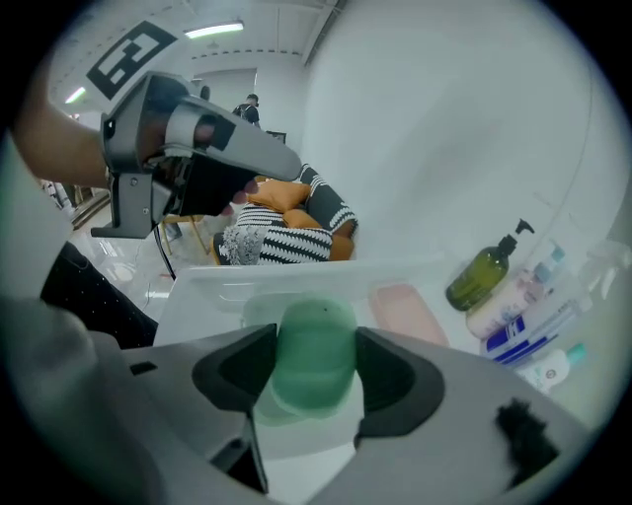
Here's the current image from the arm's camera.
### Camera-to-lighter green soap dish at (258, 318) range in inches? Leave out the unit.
5.4

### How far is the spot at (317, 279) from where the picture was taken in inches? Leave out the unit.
7.5

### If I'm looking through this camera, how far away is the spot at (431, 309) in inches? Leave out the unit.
8.1

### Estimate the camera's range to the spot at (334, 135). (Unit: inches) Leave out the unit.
37.2

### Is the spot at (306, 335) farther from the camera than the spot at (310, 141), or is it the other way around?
spot at (310, 141)

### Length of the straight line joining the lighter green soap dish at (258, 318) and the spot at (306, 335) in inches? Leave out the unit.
3.1

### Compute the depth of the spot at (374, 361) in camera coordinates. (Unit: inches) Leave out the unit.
2.5

